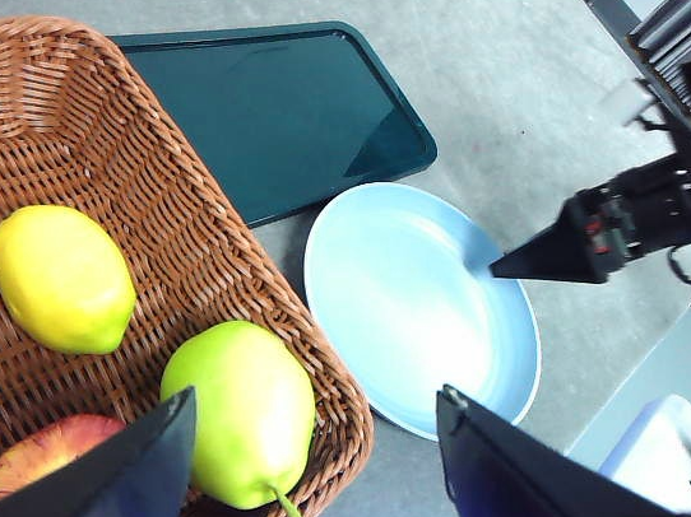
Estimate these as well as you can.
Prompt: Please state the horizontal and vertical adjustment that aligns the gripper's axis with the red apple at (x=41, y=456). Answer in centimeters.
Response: Left 10.3cm, then down 6.3cm.

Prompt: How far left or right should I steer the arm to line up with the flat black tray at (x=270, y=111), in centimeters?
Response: Left 3.8cm.

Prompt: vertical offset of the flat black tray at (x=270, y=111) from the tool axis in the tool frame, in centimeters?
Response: Up 4.3cm.

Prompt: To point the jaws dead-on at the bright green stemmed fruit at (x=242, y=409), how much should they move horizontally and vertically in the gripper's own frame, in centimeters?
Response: Left 3.3cm, then down 6.4cm.

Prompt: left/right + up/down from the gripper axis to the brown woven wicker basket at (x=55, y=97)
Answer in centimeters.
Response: Left 15.3cm, then up 5.7cm.

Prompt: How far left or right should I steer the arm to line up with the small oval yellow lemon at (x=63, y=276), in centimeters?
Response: Left 11.3cm.

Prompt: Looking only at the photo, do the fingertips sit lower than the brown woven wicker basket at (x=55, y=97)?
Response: Yes.

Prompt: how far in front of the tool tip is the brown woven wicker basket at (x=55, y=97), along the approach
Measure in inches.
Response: Around 9.8in.

